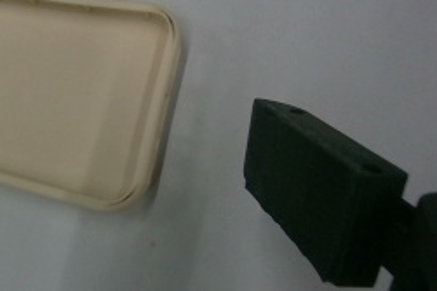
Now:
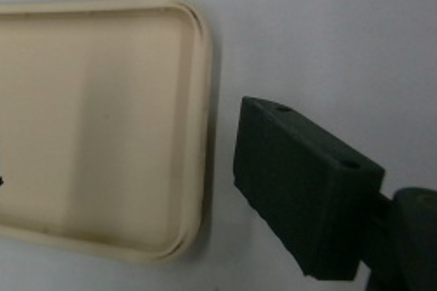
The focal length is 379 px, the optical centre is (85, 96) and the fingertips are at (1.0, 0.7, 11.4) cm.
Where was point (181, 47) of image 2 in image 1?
[156, 48]
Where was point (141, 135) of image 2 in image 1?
[113, 110]
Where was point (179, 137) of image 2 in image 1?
[142, 116]
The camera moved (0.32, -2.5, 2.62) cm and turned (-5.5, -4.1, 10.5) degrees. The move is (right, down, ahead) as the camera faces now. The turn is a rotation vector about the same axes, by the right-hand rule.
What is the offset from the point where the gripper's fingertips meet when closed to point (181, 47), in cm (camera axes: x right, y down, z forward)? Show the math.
Match in image 1: (156, 48)
Lens distortion: small
Corrected for the turn = (156, 48) rotated by (5.5, 4.1, -10.5) degrees = (172, -6)
Parallax in y = -6 - 47 = -53 px
Pixels from centre = -6 - 96 = -102 px
Depth = (focal length · move down - pixels from centre · move ahead) / parallax = (379 · (-2.5) - (-102) · 2.62) / (-53) = (-947.5 - (-267.24)) / (-53) = -680.26 / (-53) = 12.8 cm
Right of the camera = (x - centre x) · depth / focal length = (181 - 85) · 12.8 / 379 = 3.2 cm
Down from the camera = (y - centre y) · depth / focal length = (47 - 96) · 12.8 / 379 = -1.7 cm
Offset = (right, down, depth) - fingertips = (3.2, -1.7, 12.8) - (1.0, 0.7, 11.4) = (2.2, -2.4, 1.4) cm
Is that point where the fingertips would close? no
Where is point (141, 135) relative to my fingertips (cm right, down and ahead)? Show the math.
Match in image 1: (113, 110)
Lens distortion: small
Corrected for the turn = (113, 110) rotated by (5.5, 4.1, -10.5) degrees = (139, 66)
Parallax in y = 66 - 135 = -69 px
Pixels from centre = 66 - 96 = -30 px
Depth = (focal length · move down - pixels from centre · move ahead) / parallax = (379 · (-2.5) - (-30) · 2.62) / (-69) = (-947.5 - (-78.6)) / (-69) = -868.9 / (-69) = 12.6 cm
Right of the camera = (x - centre x) · depth / focal length = (141 - 85) · 12.6 / 379 = 1.9 cm
Down from the camera = (y - centre y) · depth / focal length = (135 - 96) · 12.6 / 379 = 1.3 cm
Offset = (right, down, depth) - fingertips = (1.9, 1.3, 12.6) - (1.0, 0.7, 11.4) = (0.9, 0.6, 1.2) cm
Is that point where the fingertips would close? maybe
